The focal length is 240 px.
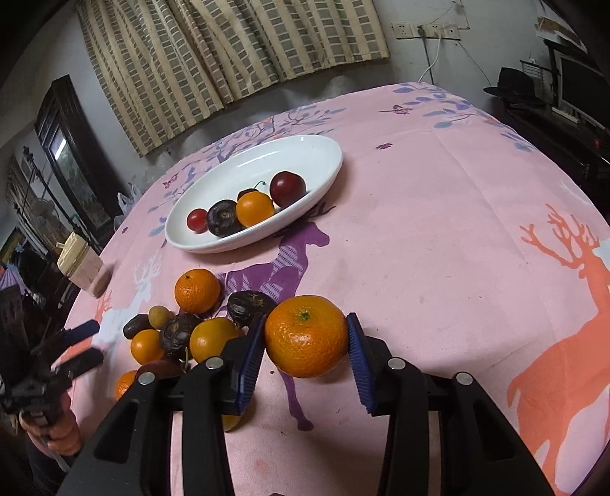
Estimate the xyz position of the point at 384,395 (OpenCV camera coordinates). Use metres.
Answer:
(0.026, 0.045, 0.065)

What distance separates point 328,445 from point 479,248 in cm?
16.7

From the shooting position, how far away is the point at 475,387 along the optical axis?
0.056 metres

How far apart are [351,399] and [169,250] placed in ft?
1.000

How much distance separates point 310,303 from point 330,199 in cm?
16.0

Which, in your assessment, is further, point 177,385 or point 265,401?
point 265,401

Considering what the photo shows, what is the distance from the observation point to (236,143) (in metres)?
0.552

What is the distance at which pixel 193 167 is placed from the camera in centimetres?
53.2

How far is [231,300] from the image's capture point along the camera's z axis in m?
0.161

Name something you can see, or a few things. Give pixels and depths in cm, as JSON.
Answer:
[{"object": "cherry tomato", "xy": [196, 219], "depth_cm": 27.0}, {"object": "tangerine", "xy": [306, 336], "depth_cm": 10.0}, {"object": "white dish", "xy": [214, 244], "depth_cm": 20.4}, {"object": "plum", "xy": [287, 189], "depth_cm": 23.1}, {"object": "pink table", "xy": [439, 237], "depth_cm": 16.4}]

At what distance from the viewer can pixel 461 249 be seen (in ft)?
0.486

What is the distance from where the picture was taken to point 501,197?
15.8cm

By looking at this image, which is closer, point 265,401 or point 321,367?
point 321,367

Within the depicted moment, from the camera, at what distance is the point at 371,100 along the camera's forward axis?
1.529 feet

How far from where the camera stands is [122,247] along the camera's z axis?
40.5 cm

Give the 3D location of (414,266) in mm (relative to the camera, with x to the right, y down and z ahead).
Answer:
(78, 4, 157)

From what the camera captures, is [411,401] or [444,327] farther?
[444,327]

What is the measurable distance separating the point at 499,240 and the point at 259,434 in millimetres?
219
